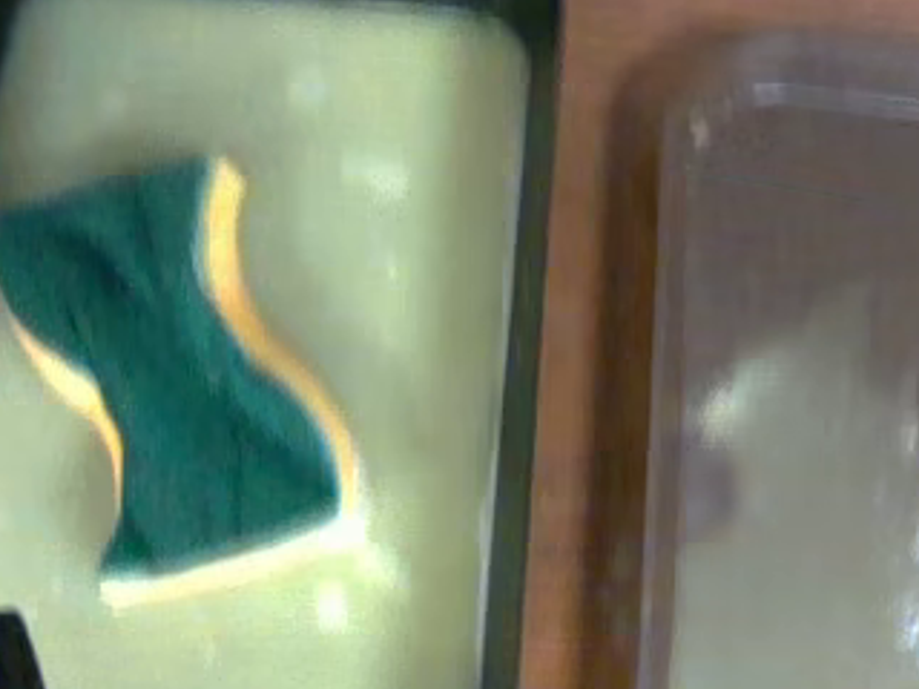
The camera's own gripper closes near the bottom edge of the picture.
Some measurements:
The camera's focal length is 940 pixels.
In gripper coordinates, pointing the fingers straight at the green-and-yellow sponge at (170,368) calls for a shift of 8.8 centimeters left and 4.6 centimeters down.
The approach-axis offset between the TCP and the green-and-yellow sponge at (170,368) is 14.6 centimeters.
